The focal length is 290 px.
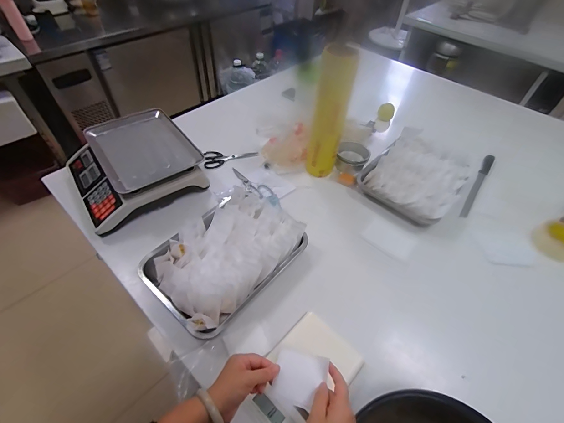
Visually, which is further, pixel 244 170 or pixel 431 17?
pixel 431 17

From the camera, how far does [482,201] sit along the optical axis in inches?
36.01

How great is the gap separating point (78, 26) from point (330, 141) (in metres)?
1.944

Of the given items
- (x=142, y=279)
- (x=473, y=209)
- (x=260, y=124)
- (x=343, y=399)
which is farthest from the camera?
(x=260, y=124)

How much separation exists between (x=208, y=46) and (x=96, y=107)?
90.9cm

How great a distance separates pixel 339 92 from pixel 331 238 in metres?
0.374

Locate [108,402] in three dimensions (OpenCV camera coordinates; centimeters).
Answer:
(-99.9, 109.6, 165.2)

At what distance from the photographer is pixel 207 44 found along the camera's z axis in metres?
2.147

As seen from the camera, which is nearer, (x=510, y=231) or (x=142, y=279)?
(x=142, y=279)

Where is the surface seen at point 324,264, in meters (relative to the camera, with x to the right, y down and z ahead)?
(0.105, 0.130, 0.711)

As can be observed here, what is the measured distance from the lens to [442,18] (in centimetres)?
208.9

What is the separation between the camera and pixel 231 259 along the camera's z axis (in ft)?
2.126

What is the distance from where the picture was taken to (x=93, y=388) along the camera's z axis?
64.44 inches

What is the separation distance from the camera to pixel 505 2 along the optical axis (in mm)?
1891

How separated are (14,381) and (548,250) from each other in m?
2.341

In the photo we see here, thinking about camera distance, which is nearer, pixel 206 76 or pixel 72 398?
pixel 72 398

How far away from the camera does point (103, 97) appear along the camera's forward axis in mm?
1938

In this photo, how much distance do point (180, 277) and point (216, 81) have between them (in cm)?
223.7

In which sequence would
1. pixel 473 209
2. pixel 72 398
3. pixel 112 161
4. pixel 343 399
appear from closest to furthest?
pixel 343 399 < pixel 112 161 < pixel 473 209 < pixel 72 398

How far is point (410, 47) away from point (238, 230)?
7.258 ft

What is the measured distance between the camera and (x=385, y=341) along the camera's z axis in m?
0.635

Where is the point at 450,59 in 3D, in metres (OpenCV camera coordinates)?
(1.125, -1.010, 1.916)

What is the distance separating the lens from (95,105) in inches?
75.43
